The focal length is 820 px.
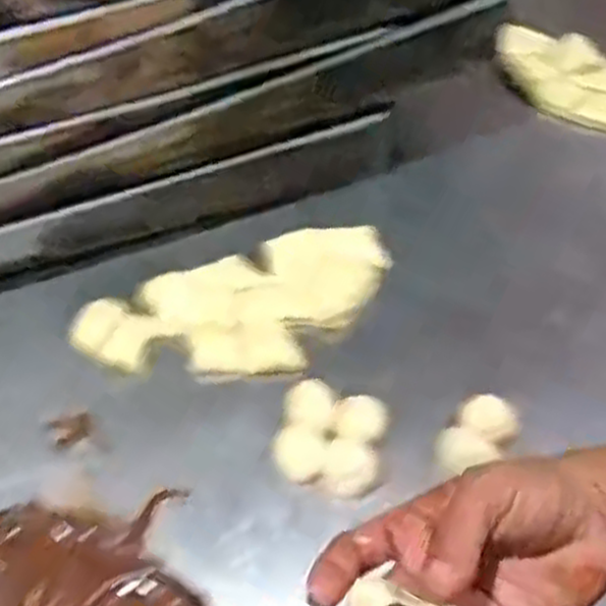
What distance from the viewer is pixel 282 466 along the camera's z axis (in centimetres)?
53.1

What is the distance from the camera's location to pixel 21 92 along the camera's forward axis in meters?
0.520

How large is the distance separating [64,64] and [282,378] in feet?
0.844

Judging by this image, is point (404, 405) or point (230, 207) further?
point (230, 207)

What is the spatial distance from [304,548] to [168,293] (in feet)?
0.720

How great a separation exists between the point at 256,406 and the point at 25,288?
0.721ft

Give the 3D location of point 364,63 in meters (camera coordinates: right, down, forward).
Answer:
(0.045, -0.177, 0.603)

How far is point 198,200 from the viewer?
2.169ft

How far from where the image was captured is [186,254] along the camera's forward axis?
674 millimetres

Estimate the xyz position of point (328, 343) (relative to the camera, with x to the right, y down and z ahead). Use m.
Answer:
(0.018, 0.029, 0.589)

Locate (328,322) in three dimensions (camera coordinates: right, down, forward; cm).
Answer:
(1.8, 1.4, 60.3)

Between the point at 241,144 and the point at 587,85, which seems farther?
the point at 587,85

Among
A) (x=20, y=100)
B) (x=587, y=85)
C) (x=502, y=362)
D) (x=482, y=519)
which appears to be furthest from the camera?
(x=587, y=85)

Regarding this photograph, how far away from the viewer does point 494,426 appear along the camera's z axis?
0.535 meters

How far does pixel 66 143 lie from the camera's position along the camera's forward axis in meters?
0.564

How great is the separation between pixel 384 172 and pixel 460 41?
11.7cm

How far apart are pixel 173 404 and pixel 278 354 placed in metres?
0.083

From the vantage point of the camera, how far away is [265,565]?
498 millimetres

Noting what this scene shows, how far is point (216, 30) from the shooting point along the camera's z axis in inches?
21.49

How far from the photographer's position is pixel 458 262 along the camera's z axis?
63.8 cm

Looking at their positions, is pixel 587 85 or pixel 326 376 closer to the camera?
pixel 326 376

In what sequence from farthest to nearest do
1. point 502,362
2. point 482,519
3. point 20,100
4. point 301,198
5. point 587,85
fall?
point 587,85 → point 301,198 → point 502,362 → point 20,100 → point 482,519

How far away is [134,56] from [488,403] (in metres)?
0.325
